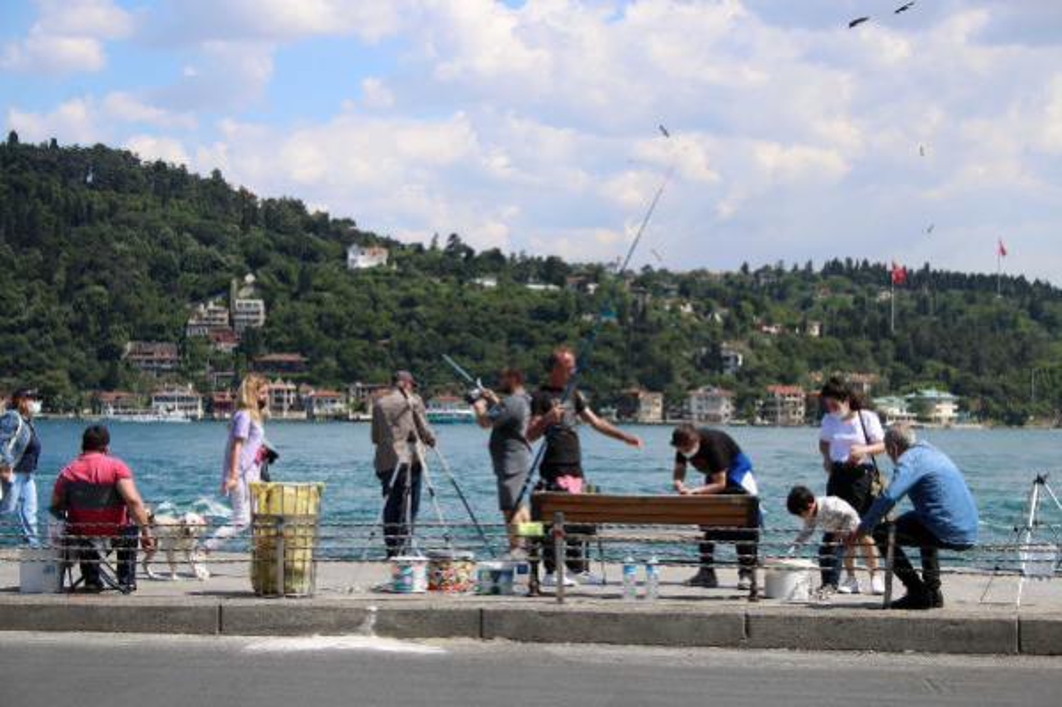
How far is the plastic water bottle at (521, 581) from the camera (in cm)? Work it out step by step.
Edges: (521, 561), (521, 595)
Real size ≈ 24.7 cm
Size in the image = 595 − 561 = 34 px
Focal length ≈ 1820 px
Depth = focal length × real size / size in the image = 1820 × 24.7 / 34 = 1322.2 cm
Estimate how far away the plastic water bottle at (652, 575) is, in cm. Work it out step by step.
Edges: (652, 556), (652, 599)
Real size ≈ 30.6 cm
Size in the image = 599 − 556 = 43 px
Depth = focal length × real size / size in the image = 1820 × 30.6 / 43 = 1295.2 cm
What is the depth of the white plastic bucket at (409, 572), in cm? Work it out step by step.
Edges: (409, 555), (409, 593)
Real size ≈ 27.8 cm
Size in the image = 593 − 555 = 38 px
Depth = focal length × real size / size in the image = 1820 × 27.8 / 38 = 1331.5 cm
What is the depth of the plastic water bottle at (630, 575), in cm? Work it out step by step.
Edges: (629, 556), (629, 599)
Real size ≈ 30.7 cm
Size in the image = 599 − 556 = 43 px
Depth = focal length × real size / size in the image = 1820 × 30.7 / 43 = 1299.4 cm
